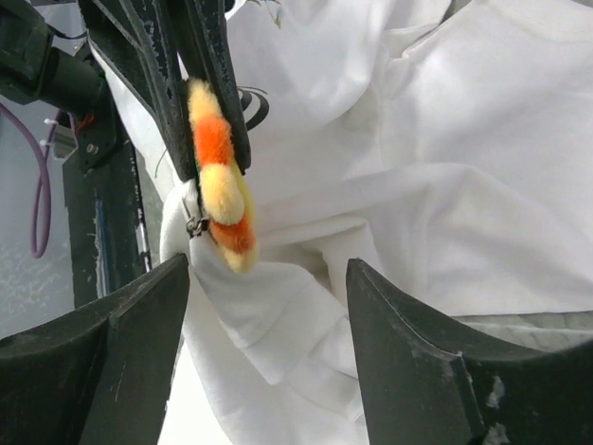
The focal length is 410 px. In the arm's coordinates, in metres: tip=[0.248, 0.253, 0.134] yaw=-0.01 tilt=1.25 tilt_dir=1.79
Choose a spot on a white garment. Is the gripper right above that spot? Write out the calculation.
White garment: pixel (464, 151)
Going straight down, the gripper lands at: (265, 267)
Offset right in the image ≈ 0.053 m
Offset up in the image ≈ 0.080 m
Image right, in the arm's axes = (cos(yaw), sin(yaw)) = (cos(-0.01), sin(-0.01)) = (1.000, -0.010)
Image up, in the arm's axes = (-sin(yaw), cos(yaw)) = (0.010, 1.000)
Move = offset right × image right + offset up × image up = 0.053 × (1.000, -0.010) + 0.080 × (0.010, 1.000) = (0.054, 0.079) m
Target = tip + move = (0.248, 0.253) + (0.054, 0.079) = (0.302, 0.332) m
Distance to move = √(0.054² + 0.079²) = 0.096 m
Lined up (within 0.02 m)? 0.096 ≥ 0.02, so no
